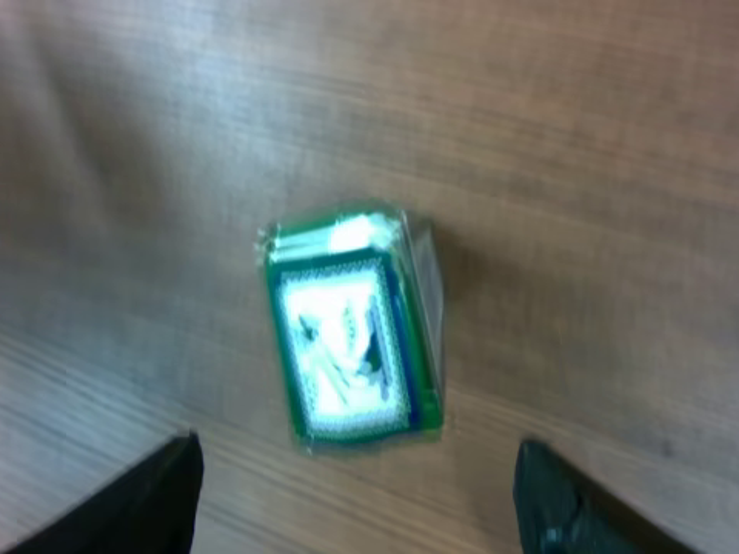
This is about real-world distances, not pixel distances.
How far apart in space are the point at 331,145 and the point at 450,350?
8.1 cm

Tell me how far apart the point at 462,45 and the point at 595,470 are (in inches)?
5.61

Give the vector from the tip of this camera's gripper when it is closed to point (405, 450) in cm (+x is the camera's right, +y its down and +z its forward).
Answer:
(1.5, 2.6, 7.9)

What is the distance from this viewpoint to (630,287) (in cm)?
15.4

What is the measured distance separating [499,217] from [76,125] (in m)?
0.167

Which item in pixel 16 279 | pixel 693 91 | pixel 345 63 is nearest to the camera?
pixel 693 91

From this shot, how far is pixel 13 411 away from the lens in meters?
0.212

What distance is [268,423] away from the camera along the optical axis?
0.606ft

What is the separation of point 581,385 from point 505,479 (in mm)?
40

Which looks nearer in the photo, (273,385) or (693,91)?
(693,91)

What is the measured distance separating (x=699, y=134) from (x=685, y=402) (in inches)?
3.16

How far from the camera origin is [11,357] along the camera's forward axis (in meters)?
0.210

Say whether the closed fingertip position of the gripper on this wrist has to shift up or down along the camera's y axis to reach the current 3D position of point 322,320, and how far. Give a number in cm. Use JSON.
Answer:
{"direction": "up", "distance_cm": 2.8}

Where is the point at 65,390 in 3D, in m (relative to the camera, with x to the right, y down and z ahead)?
(-0.127, 0.047, 0.205)

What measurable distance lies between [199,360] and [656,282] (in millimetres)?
159

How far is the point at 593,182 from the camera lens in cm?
15.4

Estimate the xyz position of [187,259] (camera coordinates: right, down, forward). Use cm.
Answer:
(-6.9, -0.7, 18.7)

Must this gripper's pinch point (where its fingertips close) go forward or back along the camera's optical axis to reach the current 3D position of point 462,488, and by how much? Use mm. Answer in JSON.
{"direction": "forward", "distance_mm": 75}

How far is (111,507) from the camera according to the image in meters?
0.064

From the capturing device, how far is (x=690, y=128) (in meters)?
0.148

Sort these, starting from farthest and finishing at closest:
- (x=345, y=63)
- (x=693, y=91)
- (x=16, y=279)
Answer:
(x=16, y=279), (x=345, y=63), (x=693, y=91)

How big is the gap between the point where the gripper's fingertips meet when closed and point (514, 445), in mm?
89

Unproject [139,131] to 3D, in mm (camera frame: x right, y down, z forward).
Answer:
(-88, -56, 188)

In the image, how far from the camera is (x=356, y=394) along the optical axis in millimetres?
74

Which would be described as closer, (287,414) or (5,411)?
(287,414)

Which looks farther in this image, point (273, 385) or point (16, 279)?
point (16, 279)

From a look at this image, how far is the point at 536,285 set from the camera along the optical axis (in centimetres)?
16.0
